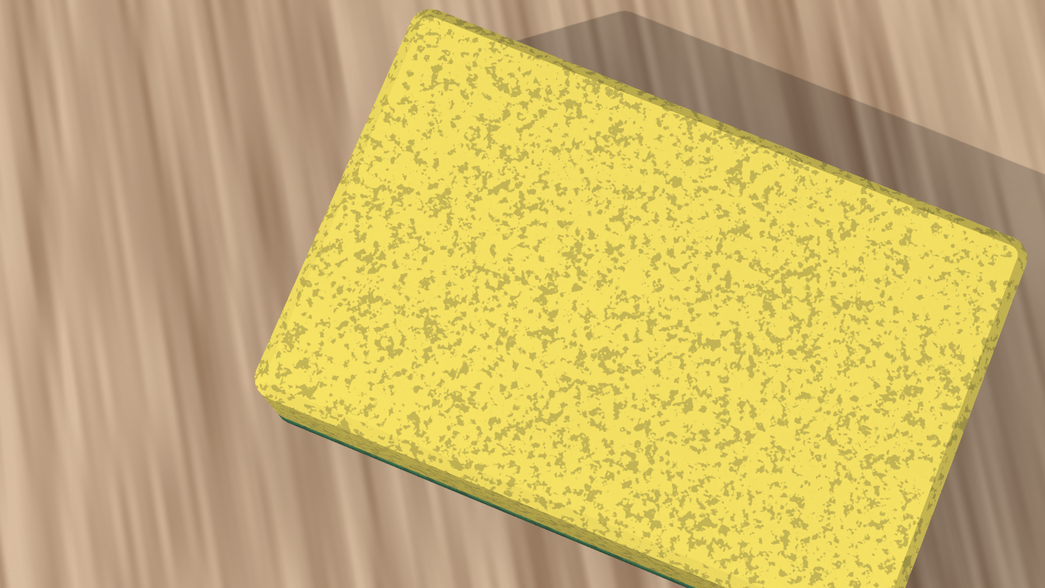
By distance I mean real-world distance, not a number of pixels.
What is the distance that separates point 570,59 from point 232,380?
3.34 inches

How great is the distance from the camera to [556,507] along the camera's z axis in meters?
0.333

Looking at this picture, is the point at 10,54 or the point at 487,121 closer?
the point at 487,121

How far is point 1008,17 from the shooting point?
38.3cm

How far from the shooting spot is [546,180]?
0.343 m

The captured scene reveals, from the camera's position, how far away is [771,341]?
0.338 meters

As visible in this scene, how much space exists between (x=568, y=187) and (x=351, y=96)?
0.057 meters

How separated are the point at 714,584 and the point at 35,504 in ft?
0.396

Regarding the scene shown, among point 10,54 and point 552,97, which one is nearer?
point 552,97

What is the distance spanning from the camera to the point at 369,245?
34.1cm

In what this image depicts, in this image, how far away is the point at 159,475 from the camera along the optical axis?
36.6 centimetres

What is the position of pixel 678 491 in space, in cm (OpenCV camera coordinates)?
(2.5, 3.2, 33.3)

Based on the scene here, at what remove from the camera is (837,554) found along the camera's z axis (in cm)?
33.1

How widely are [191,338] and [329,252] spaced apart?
0.043 metres

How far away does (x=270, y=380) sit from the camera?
13.25 inches

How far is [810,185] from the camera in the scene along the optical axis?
34.3 cm

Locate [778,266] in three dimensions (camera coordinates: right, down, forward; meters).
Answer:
(0.042, -0.004, 0.340)

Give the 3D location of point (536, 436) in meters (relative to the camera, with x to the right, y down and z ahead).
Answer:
(0.002, 0.023, 0.335)

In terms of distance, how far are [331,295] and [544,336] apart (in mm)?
35

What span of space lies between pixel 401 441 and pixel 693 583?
0.055 metres

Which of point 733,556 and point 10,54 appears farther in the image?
point 10,54
